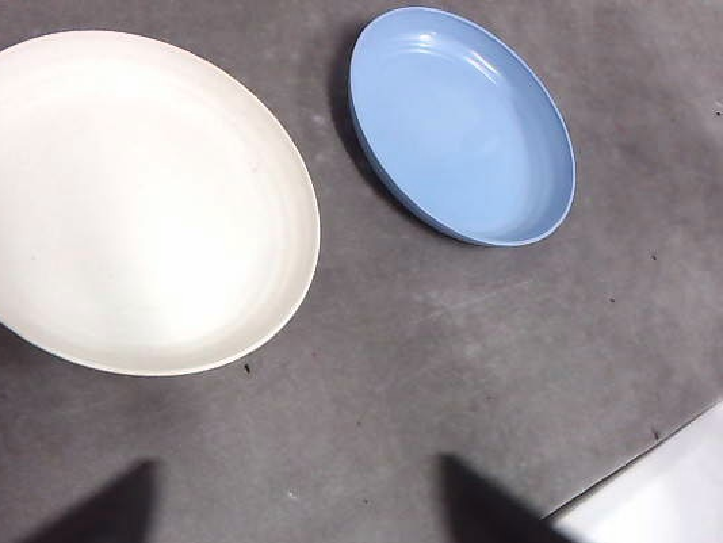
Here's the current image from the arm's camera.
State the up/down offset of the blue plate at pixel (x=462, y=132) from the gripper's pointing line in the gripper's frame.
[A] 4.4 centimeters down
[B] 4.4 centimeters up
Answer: B
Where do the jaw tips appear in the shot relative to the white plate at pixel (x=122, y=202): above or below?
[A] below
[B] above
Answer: A
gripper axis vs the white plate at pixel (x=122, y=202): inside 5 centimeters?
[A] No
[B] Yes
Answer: A
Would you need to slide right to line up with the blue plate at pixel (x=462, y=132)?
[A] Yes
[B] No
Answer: A
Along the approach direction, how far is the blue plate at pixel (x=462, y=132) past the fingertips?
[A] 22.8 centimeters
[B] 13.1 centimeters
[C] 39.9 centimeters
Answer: C
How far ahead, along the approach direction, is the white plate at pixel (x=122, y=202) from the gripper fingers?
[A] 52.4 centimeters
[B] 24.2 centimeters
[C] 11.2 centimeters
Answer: B
